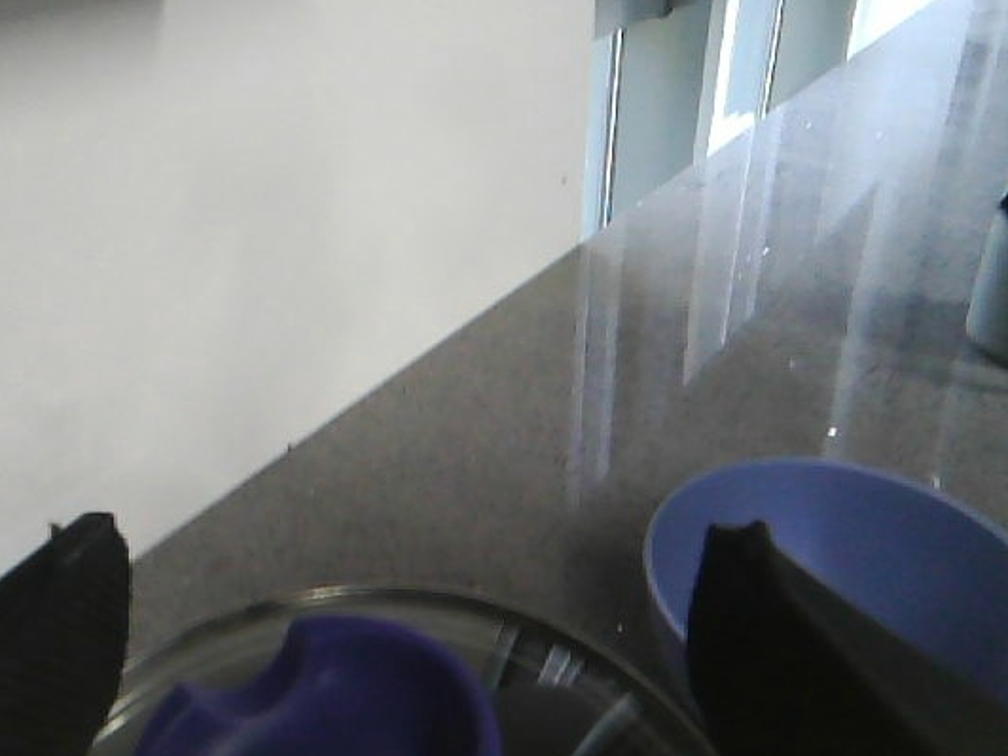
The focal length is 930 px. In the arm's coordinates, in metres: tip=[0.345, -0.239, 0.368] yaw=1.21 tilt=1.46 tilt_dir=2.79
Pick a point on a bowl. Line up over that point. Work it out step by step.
Bowl: pixel (885, 540)
Going straight down, the gripper lands: below the image
Gap right in the image ≈ 0.198 m
Gap up in the image ≈ 0.233 m
Image right, in the arm's axes = (cos(yaw), sin(yaw)) = (cos(1.21), sin(1.21)) = (0.353, 0.936)
Image up, in the arm's axes = (-sin(yaw), cos(yaw)) = (-0.936, 0.353)
Move = gap right · image right + gap up · image up = 0.198 · (0.353, 0.936) + 0.233 · (-0.936, 0.353) = (-0.148, 0.268) m
Target = tip + move = (0.345, -0.239) + (-0.148, 0.268) = (0.197, 0.029) m
Distance to move = √((-0.148)² + 0.268²) = 0.306 m
Lined up before the move (within 0.02 m)? 0.306 ≥ 0.02, so no
